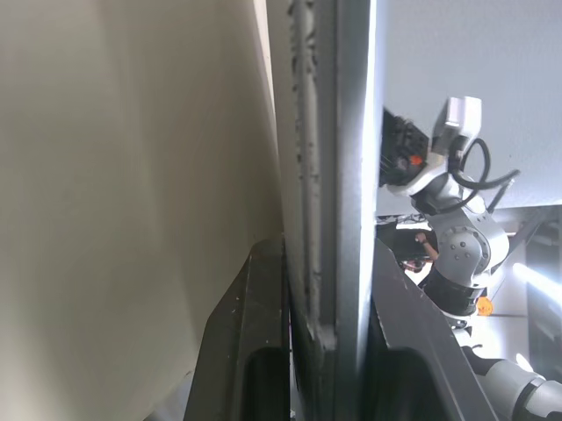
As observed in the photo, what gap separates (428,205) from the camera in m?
0.34

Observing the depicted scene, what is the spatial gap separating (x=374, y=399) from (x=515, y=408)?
0.34m

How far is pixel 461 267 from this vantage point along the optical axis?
1.138ft

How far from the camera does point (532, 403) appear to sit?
30.0 centimetres

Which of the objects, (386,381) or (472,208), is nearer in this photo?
(386,381)

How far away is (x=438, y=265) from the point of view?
363 mm

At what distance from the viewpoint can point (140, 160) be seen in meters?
0.10

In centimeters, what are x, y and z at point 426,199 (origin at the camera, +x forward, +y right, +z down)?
(33.5, 14.1, -0.9)

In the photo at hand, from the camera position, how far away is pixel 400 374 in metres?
0.06

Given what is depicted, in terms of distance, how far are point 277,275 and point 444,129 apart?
27.3 centimetres

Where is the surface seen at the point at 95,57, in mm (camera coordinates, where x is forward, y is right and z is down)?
(100, -54, -44)

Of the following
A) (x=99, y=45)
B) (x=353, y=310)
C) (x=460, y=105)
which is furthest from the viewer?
(x=460, y=105)

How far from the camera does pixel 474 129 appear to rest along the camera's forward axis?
27.8 centimetres

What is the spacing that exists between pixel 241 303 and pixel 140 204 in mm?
51

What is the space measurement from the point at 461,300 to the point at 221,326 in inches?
14.14

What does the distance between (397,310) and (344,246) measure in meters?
0.02

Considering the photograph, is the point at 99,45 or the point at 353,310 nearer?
the point at 353,310

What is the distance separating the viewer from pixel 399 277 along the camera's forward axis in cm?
7.1

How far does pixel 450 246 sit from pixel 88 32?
35.0 cm

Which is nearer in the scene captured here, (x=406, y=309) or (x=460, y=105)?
(x=406, y=309)

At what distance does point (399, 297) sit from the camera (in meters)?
0.07

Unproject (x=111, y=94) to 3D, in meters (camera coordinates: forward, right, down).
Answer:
(0.102, -0.050, -0.034)

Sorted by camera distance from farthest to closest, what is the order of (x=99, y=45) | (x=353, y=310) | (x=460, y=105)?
(x=460, y=105) → (x=99, y=45) → (x=353, y=310)
